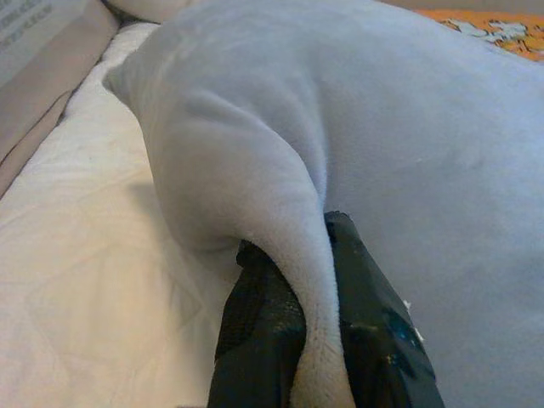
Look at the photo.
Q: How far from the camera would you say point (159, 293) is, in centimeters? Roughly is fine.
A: 32 cm
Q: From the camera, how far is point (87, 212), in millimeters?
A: 387 mm
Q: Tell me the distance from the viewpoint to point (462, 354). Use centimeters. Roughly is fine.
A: 8 cm
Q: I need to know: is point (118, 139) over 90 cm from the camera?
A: no
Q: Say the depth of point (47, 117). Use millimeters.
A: 525 mm
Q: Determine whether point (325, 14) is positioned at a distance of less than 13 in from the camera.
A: yes
